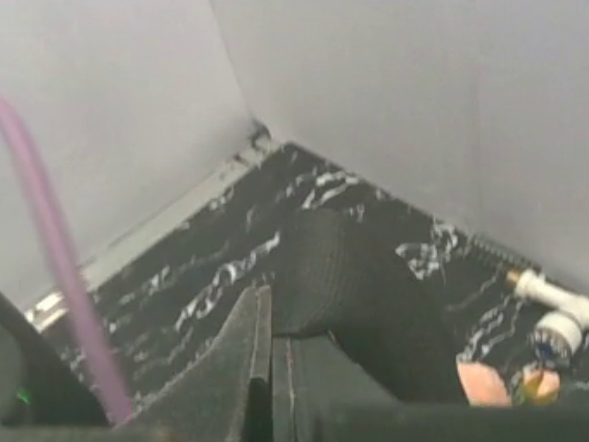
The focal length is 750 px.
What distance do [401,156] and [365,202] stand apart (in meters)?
0.08

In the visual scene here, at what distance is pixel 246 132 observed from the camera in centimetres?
104.4

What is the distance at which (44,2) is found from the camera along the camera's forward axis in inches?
30.46

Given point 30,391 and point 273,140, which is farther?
point 273,140

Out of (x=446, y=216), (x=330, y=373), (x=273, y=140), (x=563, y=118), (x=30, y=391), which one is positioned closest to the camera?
(x=330, y=373)

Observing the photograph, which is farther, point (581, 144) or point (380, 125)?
point (380, 125)

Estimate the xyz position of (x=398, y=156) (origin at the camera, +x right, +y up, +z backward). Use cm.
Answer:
(11.1, 7.0, -80.3)

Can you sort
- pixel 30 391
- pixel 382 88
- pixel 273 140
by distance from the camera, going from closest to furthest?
pixel 30 391
pixel 382 88
pixel 273 140

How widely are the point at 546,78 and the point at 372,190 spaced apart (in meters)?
0.31

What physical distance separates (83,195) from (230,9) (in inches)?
11.33

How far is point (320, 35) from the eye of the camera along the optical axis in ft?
2.55

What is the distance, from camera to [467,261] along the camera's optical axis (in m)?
0.76

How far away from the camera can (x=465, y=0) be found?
592 millimetres

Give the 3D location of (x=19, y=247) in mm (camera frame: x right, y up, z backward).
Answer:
(-326, -31, -883)

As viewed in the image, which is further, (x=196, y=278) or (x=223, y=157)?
(x=223, y=157)

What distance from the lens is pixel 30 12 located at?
0.77 m

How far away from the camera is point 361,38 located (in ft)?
2.37

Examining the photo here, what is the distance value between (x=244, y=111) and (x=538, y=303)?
1.623 feet

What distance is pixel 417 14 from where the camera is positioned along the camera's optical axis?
0.64m

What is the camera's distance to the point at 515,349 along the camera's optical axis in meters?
0.67

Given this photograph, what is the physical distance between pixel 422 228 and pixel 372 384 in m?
0.72

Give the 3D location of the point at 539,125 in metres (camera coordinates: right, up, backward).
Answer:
(0.201, 0.079, -0.613)

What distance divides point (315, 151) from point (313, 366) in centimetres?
84.3
